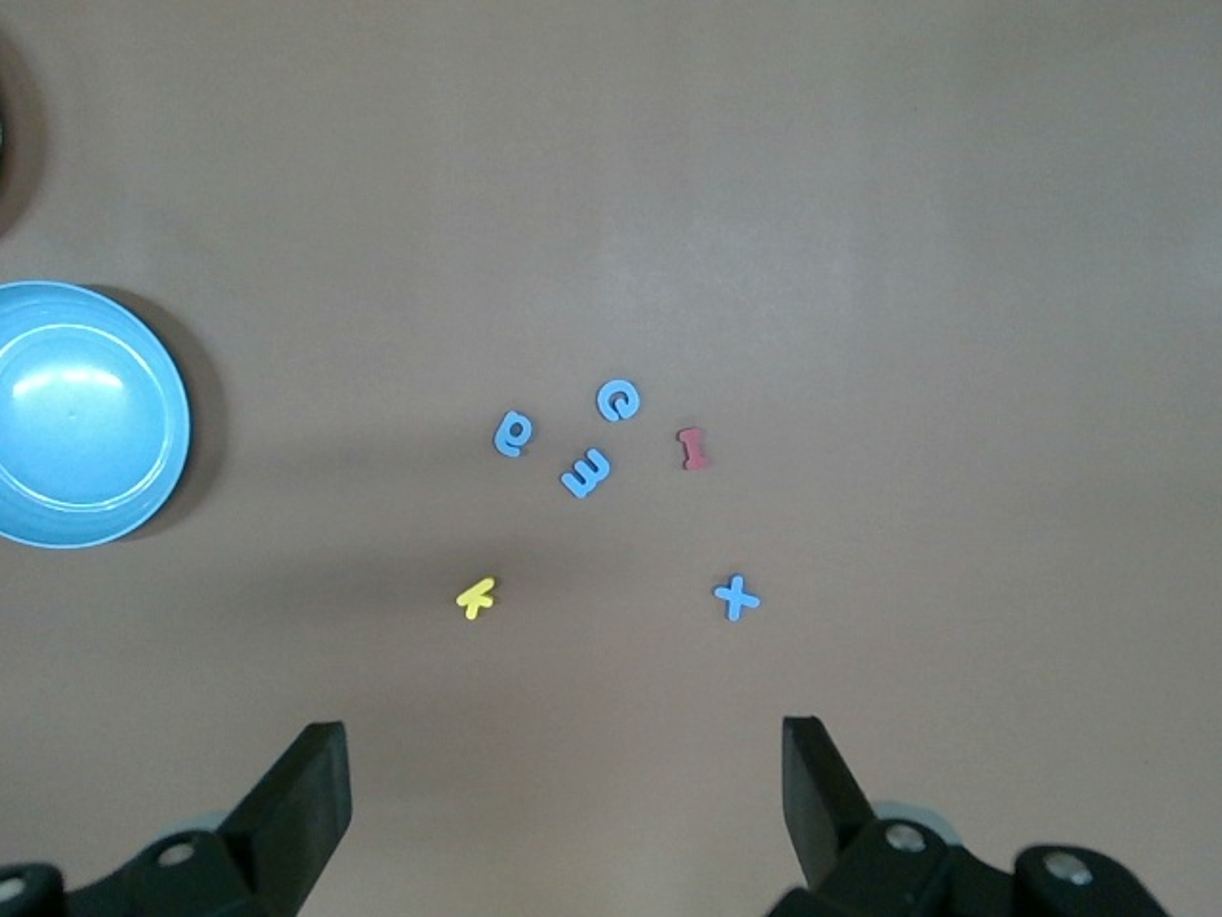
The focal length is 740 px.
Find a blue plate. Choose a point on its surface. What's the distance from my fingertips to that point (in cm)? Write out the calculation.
Where the fingertips would meet: pixel (566, 730), depth ≈ 16.4 cm
Blue plate: pixel (96, 419), depth ≈ 55.8 cm
Ahead = object depth − fingertip depth = 55.8 − 16.4 = 39.4 cm
Right of the fingertips ≈ -38.4 cm
Down from the fingertips ≈ -9.2 cm
Total distance = √(ahead² + right² + down²) = √(39.4² + (-38.4)² + (-9.2)²) = 55.8 cm
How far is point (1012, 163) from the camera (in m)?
0.56
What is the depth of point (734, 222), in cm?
56.0
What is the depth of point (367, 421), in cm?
57.2
